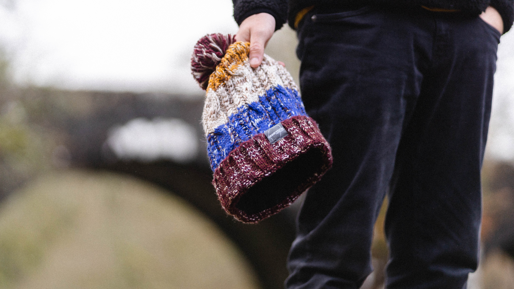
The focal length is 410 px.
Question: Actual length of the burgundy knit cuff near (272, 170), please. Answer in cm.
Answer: 18.4 cm

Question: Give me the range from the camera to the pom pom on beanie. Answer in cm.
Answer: 68.5 cm

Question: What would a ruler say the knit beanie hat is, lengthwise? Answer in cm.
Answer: 29.2 cm

